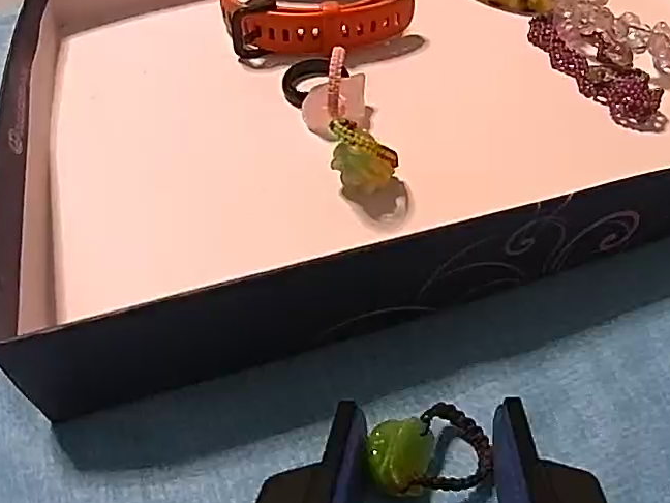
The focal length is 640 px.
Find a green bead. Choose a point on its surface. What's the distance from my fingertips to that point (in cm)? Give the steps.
Where the fingertips would meet: pixel (425, 424), depth ≈ 13.1 cm
Green bead: pixel (399, 447), depth ≈ 11.5 cm
Ahead = object depth − fingertip depth = 11.5 − 13.1 = -1.6 cm
Right of the fingertips ≈ -0.5 cm
Down from the fingertips ≈ 0.0 cm
Total distance = √(ahead² + right² + down²) = √((-1.6)² + (-0.5)² + 0.0²) = 1.7 cm
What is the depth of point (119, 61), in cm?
20.5
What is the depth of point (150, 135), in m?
0.182
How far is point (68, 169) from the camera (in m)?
0.170
